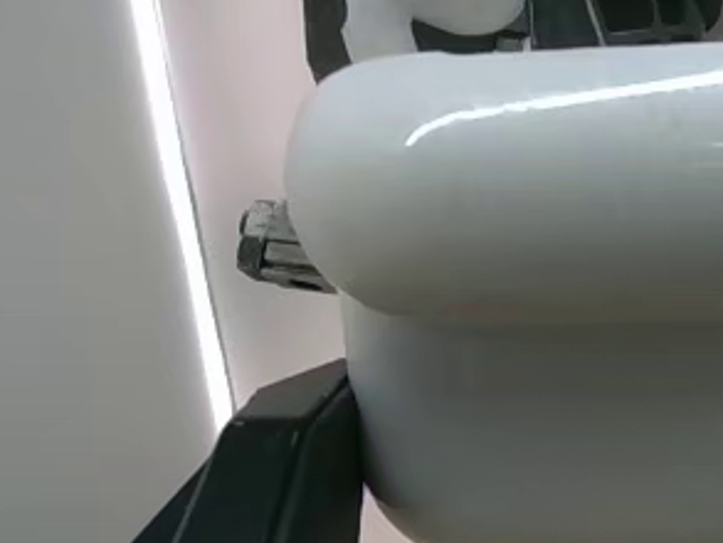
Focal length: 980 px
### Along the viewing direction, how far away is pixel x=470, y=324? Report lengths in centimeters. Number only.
8.2

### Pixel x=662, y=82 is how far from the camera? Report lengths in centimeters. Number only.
7.1

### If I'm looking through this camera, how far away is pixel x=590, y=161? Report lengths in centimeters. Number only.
7.0

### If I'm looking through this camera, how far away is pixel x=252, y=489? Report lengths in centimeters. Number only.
7.3

